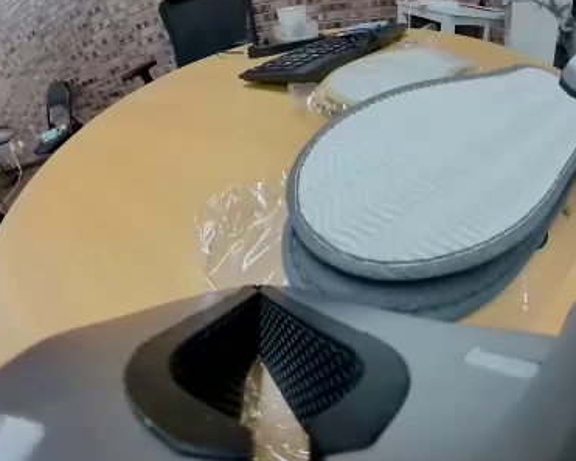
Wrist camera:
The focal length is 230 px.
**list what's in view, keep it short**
Table, slipper soles, clear plastic, black keyboard, cup, chairs, gripper.

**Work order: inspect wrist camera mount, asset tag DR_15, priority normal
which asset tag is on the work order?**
The asset tag is DR_15.

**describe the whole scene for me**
A gripper is held over a round, light wood-coloured table with white-soled, grey-edged slippers and some crinkly clear plastic on it. A black keyboard and a white cup sit toward the far side. Behind the table are dark chairs, a small white table and a brick-patterned wall.

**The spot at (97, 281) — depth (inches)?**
Around 5.5 inches

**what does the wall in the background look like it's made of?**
It looks like brick, or a covering printed to look like brick.

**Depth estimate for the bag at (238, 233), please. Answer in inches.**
Around 6.0 inches

